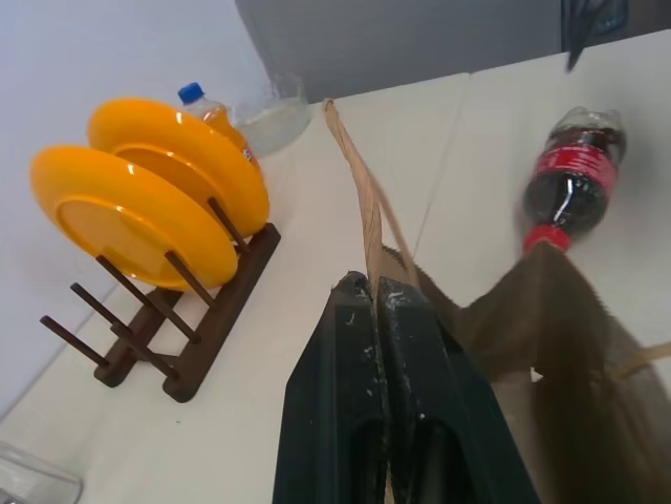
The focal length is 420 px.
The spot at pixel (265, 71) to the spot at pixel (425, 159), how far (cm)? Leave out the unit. 48.9
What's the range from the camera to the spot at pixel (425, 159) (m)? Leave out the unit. 0.497
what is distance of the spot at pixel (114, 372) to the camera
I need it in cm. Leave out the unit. 39.6
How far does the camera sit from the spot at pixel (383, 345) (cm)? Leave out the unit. 7.1
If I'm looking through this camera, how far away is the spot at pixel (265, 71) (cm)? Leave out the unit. 83.4
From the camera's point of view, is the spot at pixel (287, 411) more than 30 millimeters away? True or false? True.
